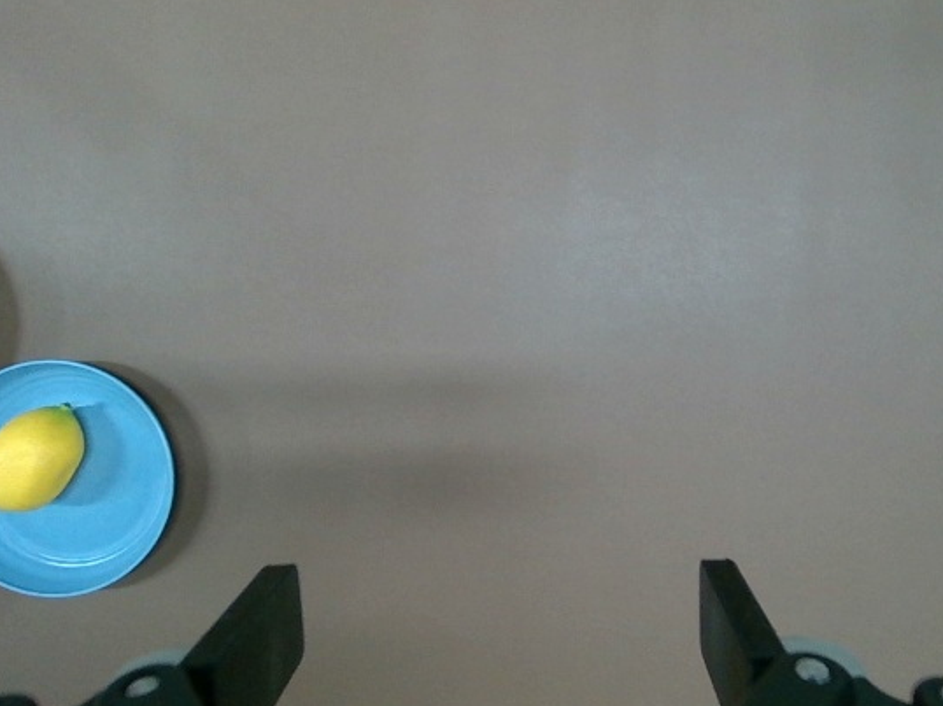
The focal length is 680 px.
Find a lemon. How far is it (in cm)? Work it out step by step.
Position in the image: (35, 452)
Edges: (33, 410), (33, 508)
Size in the image = 508 - 410 = 98 px
Actual size ≈ 7.7 cm
Distance = focal length · actual size / size in the image = 680 · 7.7 / 98 = 53.4 cm
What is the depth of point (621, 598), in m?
0.586
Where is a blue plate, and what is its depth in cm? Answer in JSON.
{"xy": [70, 547], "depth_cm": 57.1}
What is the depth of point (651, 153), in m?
0.573
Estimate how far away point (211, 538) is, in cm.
58.3
